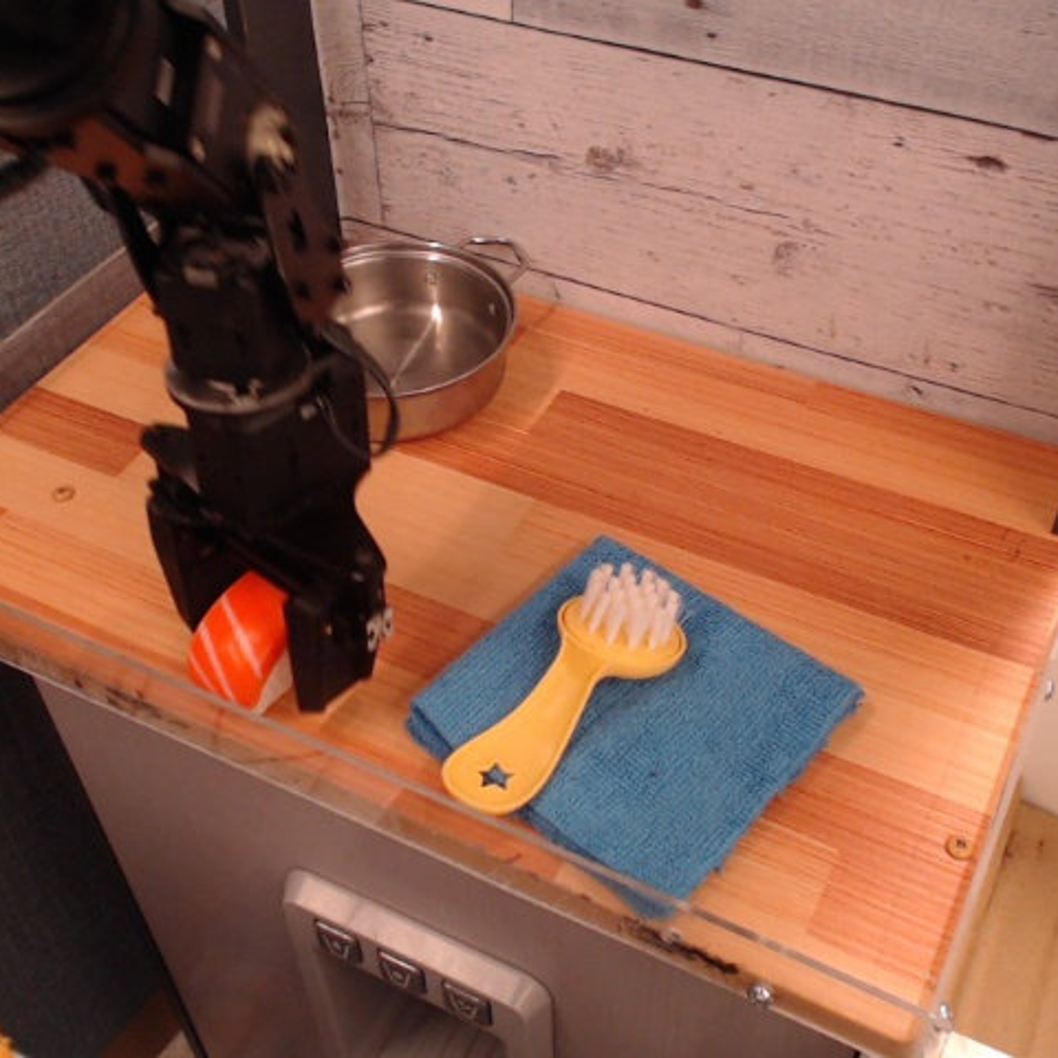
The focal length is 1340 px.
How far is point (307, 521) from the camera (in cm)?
39.0
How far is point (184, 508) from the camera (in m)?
0.42
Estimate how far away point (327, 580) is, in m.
0.39
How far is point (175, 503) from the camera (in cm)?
42.0
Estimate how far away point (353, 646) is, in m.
0.42
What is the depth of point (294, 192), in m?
0.33
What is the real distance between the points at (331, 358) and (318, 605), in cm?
7.1
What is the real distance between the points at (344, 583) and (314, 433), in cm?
4.4
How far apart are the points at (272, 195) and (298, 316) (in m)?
0.04
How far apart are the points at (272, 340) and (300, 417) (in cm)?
3.0
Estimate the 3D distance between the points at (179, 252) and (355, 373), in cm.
6.3
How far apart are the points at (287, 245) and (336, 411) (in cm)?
6.6
